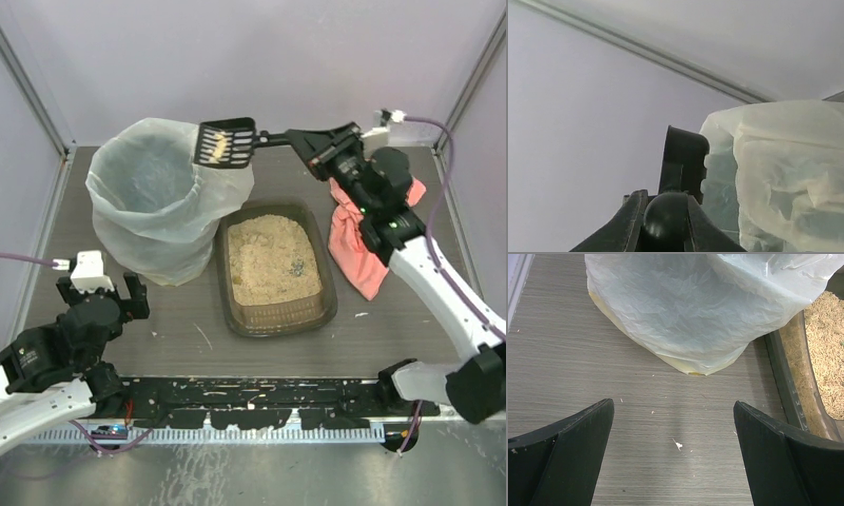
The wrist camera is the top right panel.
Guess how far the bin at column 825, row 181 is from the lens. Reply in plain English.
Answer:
The distance from the camera to the bin at column 825, row 181 comes out to 0.260m.
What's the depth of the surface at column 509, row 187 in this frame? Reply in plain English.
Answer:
Measured from the camera, the surface at column 509, row 187 is 0.738m away.
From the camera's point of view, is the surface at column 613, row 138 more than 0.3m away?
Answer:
Yes.
